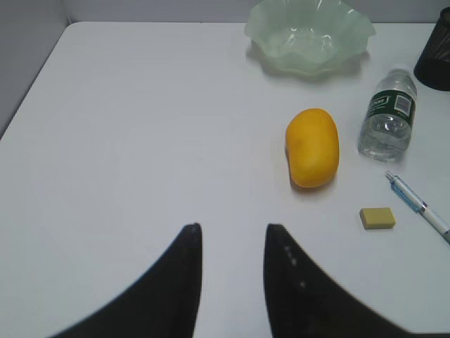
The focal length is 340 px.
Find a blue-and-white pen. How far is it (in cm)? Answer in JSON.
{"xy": [399, 186], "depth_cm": 41.9}
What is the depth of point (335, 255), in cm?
36.7
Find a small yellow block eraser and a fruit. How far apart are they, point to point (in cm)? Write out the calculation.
Small yellow block eraser: at (374, 217), depth ≈ 38.6 cm
Fruit: at (311, 133), depth ≈ 41.2 cm
Offset across the image ≈ 11.4 cm
Depth offset = 41.2 - 38.6 = 2.6 cm
Total distance = √(offset across the image² + depth offset²) = √(11.4² + 2.6²) = 11.7 cm
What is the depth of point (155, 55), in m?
0.609
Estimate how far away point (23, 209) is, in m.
0.402
